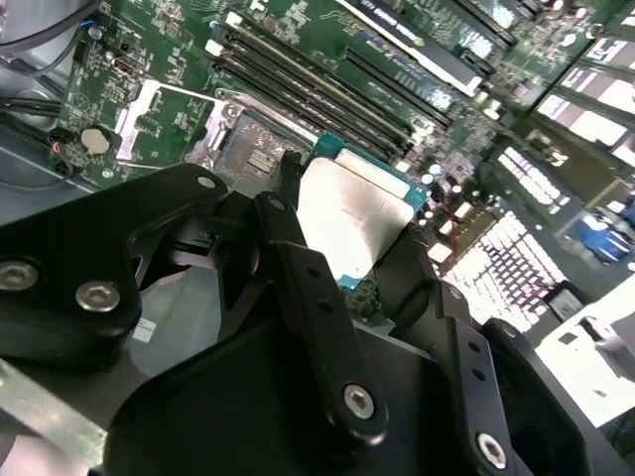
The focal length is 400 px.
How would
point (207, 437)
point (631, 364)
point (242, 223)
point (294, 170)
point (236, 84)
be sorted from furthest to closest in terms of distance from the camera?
point (631, 364) > point (236, 84) > point (294, 170) > point (242, 223) > point (207, 437)

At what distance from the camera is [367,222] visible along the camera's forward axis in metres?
0.146

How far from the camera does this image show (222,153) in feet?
0.966

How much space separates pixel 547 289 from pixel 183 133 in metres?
0.258

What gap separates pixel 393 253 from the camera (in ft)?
0.489

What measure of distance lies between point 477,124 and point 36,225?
0.282 m

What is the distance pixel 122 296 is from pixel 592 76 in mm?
287

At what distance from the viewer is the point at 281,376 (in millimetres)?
68

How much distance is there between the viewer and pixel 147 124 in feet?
0.943

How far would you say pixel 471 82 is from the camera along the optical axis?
0.204 metres

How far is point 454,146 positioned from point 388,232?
174 mm

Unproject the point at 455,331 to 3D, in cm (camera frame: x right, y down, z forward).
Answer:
(3.4, 2.3, 9.5)

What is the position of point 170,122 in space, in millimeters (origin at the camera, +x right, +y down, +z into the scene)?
(-106, -83, 286)

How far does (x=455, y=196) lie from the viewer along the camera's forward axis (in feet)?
1.006

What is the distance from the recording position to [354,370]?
0.066 meters

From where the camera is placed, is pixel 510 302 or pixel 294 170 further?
pixel 510 302

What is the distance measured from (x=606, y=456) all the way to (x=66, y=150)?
35.0cm

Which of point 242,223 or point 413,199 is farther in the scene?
point 413,199

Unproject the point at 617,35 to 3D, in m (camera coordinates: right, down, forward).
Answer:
(0.188, -0.125, 0.242)

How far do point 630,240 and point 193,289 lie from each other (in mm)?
267

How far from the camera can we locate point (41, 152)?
309mm

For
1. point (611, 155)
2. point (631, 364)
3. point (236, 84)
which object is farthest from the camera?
point (631, 364)

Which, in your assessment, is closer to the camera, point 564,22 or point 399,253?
point 399,253
